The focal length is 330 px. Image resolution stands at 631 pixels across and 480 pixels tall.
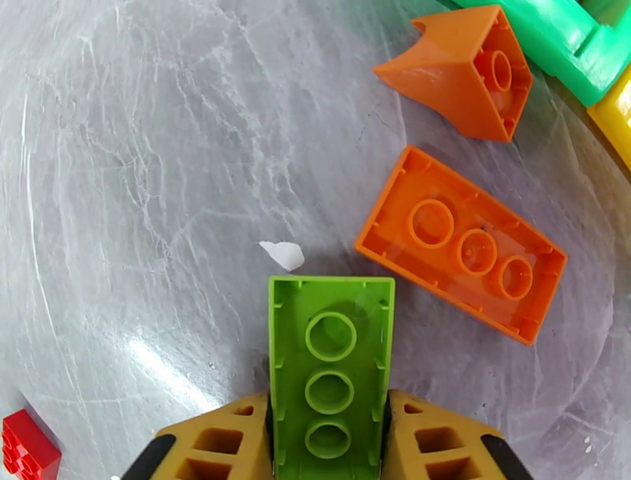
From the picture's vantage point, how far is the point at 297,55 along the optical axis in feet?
0.326

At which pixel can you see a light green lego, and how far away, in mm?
(329, 364), 82 mm

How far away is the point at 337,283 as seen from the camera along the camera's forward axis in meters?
0.083

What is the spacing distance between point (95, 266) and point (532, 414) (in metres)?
0.173

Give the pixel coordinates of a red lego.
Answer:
(27, 454)

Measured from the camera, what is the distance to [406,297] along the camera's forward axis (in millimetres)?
96

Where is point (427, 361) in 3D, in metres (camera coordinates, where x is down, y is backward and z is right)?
(0.038, -0.095, 0.033)

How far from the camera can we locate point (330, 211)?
0.319 feet

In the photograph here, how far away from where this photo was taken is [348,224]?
9.7 centimetres

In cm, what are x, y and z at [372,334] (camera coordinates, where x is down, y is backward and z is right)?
(2.4, -8.3, 1.3)

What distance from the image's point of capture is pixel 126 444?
0.302ft

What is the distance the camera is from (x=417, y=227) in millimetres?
87

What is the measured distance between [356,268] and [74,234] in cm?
10.3

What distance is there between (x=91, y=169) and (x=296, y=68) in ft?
0.273

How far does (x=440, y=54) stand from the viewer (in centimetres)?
7.6

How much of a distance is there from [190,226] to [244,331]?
3.6 cm
